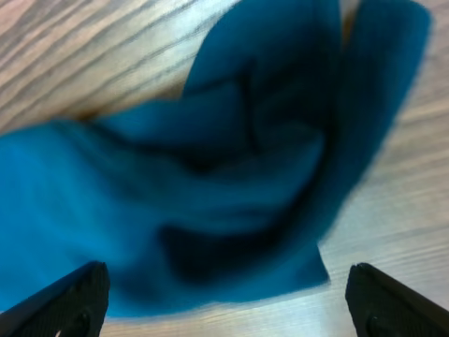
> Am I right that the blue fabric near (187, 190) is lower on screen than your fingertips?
no
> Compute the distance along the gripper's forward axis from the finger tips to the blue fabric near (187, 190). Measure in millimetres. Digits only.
79
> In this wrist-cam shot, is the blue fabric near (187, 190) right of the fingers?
no
